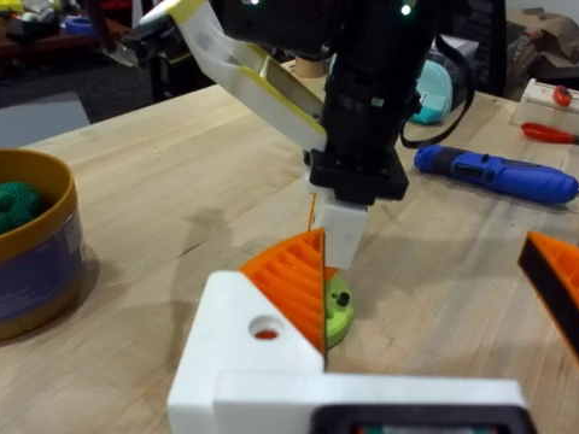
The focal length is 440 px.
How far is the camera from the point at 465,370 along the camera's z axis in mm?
327

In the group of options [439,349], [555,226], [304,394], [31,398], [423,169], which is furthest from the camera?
[423,169]

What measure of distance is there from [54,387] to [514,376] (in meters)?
0.331

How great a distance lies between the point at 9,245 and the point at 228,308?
0.235m

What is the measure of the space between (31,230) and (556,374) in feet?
1.281

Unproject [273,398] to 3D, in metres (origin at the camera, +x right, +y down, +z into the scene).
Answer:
(-0.003, 0.035, 0.084)

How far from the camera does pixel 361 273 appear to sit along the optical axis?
0.412 m

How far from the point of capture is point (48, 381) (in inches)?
12.27

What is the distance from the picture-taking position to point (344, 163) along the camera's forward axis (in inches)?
10.98

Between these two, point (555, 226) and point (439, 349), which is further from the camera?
point (555, 226)

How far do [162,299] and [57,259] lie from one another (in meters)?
0.087

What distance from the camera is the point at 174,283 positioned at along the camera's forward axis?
393 mm

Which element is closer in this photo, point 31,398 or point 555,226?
point 31,398

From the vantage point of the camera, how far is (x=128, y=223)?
461mm

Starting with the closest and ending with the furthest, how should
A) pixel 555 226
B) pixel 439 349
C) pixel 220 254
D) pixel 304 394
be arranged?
pixel 304 394
pixel 439 349
pixel 220 254
pixel 555 226

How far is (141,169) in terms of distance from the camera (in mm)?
550

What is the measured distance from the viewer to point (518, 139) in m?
0.686

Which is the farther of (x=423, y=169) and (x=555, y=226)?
(x=423, y=169)

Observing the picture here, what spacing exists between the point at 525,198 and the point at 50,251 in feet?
1.683

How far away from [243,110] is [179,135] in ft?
0.436

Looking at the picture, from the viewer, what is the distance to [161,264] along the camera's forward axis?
0.411 meters

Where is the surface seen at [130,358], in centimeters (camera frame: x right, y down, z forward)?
(-11.5, 10.3, 32.9)

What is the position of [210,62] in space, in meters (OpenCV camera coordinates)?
(-0.045, -0.089, 0.256)
